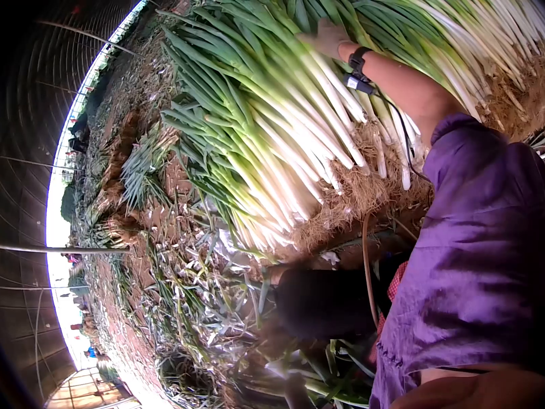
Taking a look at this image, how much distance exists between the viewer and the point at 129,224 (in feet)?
6.794

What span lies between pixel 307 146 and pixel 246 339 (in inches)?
49.02

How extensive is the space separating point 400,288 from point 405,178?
0.470m

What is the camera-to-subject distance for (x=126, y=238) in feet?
6.573

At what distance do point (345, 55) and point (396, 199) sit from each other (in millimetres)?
517

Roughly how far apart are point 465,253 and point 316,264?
2.668ft

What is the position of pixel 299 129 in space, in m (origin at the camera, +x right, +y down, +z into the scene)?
(0.069, -0.202, 0.534)

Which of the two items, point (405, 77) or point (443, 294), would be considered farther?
point (405, 77)

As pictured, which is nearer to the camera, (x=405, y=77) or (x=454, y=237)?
(x=454, y=237)

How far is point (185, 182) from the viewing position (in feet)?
5.370

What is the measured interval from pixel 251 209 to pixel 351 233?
455 mm

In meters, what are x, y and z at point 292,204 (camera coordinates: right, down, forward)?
(0.058, 0.001, 0.615)

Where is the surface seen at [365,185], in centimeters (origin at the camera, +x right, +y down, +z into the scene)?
(22.9, -4.6, 48.0)

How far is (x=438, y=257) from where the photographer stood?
165 mm

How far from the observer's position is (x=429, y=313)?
151mm

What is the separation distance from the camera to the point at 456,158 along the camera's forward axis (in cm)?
14.8

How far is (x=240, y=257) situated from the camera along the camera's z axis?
3.889 feet

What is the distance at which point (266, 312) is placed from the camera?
106.9cm

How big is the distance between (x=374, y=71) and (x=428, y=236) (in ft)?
0.978

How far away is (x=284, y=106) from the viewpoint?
0.497 metres
